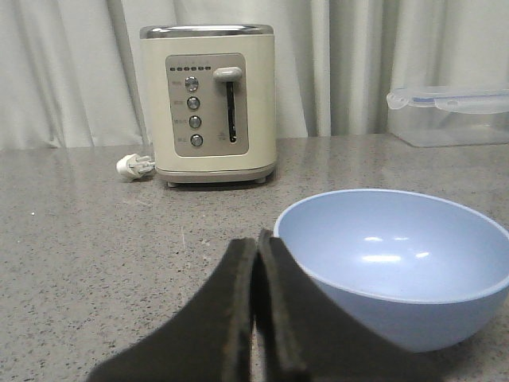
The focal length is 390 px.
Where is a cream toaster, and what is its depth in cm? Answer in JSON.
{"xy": [211, 103], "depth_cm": 42.1}
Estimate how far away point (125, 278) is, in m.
0.295
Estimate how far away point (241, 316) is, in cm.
7.5
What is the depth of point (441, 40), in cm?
68.2
